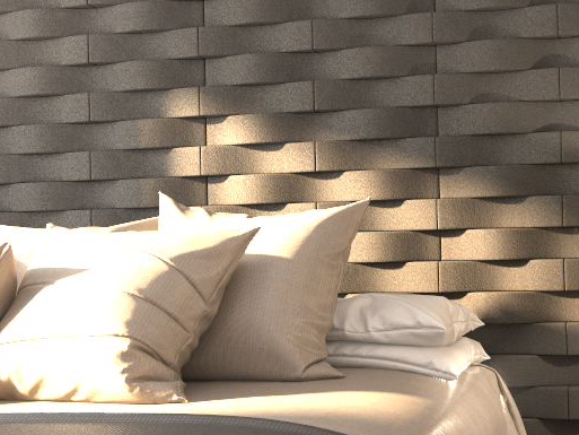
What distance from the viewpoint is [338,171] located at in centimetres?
326

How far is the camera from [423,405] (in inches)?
91.7

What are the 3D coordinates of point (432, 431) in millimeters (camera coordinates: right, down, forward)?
(311, 468, 2157)

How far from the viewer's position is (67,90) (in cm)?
360

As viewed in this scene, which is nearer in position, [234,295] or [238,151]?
[234,295]

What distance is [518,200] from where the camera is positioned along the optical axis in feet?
10.0

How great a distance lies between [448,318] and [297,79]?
100 centimetres

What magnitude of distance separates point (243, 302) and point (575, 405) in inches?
44.1

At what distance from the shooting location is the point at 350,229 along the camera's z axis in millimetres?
2745

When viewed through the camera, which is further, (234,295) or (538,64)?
(538,64)

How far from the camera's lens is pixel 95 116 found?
140 inches

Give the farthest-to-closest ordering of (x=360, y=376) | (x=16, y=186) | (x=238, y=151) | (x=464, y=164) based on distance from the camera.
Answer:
(x=16, y=186) → (x=238, y=151) → (x=464, y=164) → (x=360, y=376)

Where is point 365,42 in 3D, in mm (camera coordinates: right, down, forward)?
(247, -571, 3250)

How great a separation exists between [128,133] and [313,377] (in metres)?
1.34

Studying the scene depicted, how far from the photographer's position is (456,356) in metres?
2.71

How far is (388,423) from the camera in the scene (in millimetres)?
2109

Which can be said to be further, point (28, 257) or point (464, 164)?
point (464, 164)

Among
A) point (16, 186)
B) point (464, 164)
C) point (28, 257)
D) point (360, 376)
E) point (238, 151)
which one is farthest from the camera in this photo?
point (16, 186)

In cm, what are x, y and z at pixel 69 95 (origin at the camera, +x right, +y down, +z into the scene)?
(-74, -42, 359)

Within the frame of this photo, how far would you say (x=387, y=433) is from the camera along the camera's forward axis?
2.03m

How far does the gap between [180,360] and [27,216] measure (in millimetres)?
1425

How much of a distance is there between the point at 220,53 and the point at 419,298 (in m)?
1.13

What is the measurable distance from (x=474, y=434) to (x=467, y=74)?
1.24 metres
